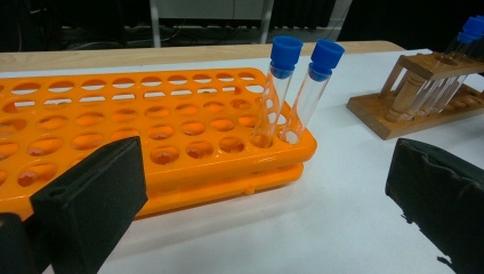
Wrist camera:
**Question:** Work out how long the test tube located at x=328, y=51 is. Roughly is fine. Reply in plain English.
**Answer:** The real-world length of the test tube located at x=328, y=51 comes to approximately 7 centimeters.

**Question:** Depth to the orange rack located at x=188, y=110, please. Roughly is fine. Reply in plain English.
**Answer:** The orange rack located at x=188, y=110 lies at roughly 20 centimeters from the camera.

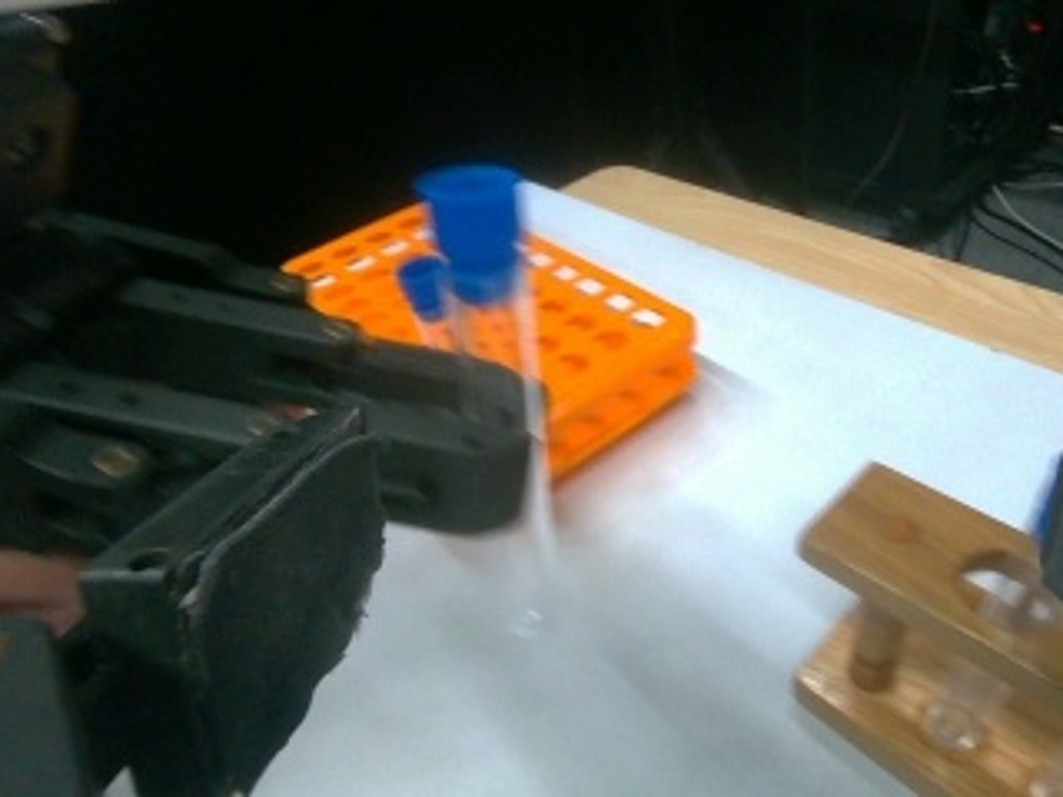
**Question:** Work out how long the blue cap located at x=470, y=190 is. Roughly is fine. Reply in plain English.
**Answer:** The real-world length of the blue cap located at x=470, y=190 comes to approximately 2 centimeters.

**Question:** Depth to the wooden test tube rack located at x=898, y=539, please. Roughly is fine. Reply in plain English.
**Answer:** The wooden test tube rack located at x=898, y=539 lies at roughly 18 centimeters from the camera.

